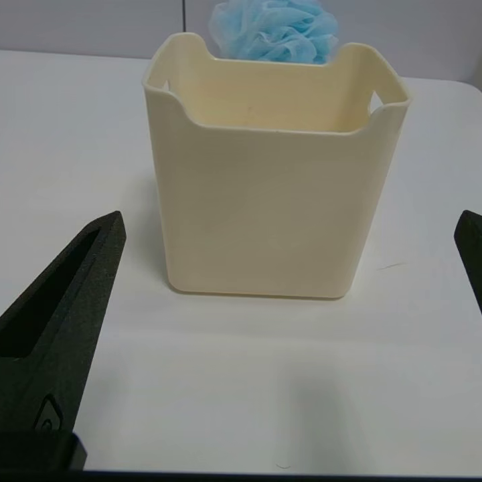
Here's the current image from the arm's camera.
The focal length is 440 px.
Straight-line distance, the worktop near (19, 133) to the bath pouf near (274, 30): 0.273 m.
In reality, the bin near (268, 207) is 0.108 m wide.
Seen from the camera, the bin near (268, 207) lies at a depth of 0.211 m.
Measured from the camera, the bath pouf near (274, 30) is 0.448 m away.
